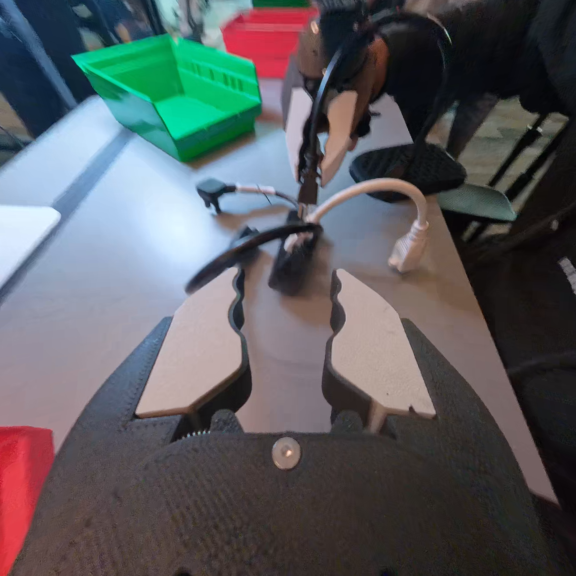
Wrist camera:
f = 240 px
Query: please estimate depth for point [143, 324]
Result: 0.270 m
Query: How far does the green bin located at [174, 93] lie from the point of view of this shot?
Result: 0.600 m
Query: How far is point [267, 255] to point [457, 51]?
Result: 0.345 m
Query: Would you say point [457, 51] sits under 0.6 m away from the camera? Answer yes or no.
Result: yes
